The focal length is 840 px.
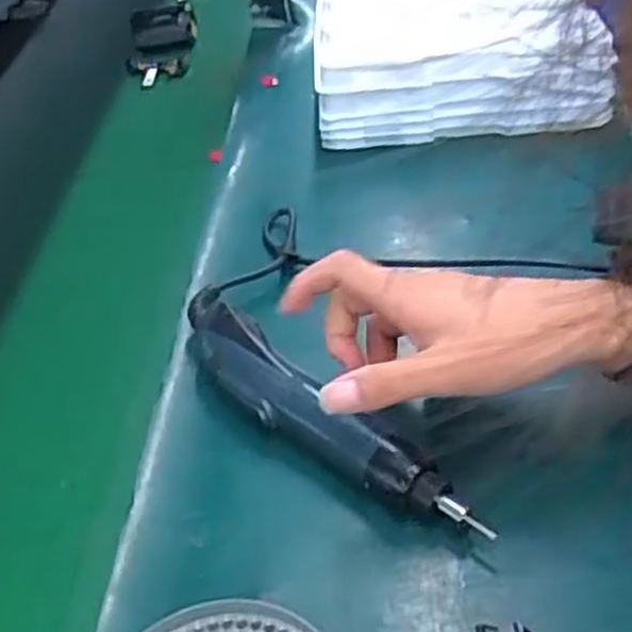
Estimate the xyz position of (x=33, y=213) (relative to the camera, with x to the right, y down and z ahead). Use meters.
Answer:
(-0.310, -0.114, 0.942)

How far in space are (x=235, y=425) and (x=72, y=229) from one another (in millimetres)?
283

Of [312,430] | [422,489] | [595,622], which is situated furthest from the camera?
[312,430]

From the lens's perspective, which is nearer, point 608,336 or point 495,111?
point 608,336

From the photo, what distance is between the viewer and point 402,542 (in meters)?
0.44

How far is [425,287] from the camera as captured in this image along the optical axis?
434 millimetres

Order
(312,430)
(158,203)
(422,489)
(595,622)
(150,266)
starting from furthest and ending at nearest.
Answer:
(158,203)
(150,266)
(312,430)
(422,489)
(595,622)

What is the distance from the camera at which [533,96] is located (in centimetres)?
67.6

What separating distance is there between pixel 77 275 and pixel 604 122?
0.44m

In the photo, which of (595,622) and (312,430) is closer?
(595,622)

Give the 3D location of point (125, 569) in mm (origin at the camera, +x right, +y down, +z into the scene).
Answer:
(-97, 129, 441)

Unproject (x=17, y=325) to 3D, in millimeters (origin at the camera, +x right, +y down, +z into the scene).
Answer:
(-212, 6, 613)

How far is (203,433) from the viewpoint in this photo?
493 mm

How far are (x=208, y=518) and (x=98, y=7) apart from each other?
920 mm

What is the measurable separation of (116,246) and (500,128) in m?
0.33

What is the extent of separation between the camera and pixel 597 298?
41.9cm

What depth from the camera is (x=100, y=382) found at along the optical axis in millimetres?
574

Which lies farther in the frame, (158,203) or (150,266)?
(158,203)

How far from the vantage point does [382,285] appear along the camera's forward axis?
0.44 metres

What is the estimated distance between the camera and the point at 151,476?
1.565 feet

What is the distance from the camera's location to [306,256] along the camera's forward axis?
1.966ft

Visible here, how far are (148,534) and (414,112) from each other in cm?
40.0

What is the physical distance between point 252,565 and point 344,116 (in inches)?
15.19
